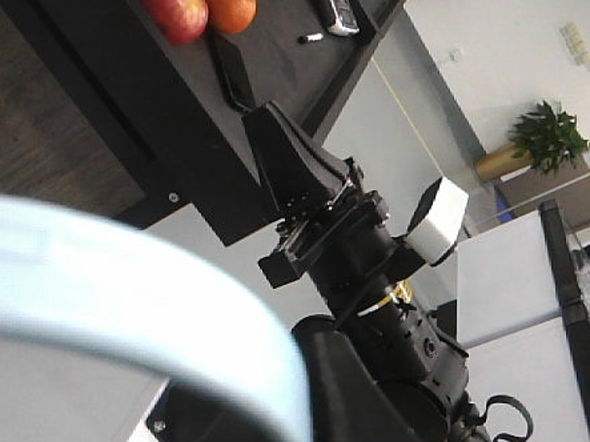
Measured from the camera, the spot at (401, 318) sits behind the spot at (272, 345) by 34 cm.
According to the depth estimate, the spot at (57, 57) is 90 cm from the camera.
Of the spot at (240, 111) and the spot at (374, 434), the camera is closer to the spot at (374, 434).
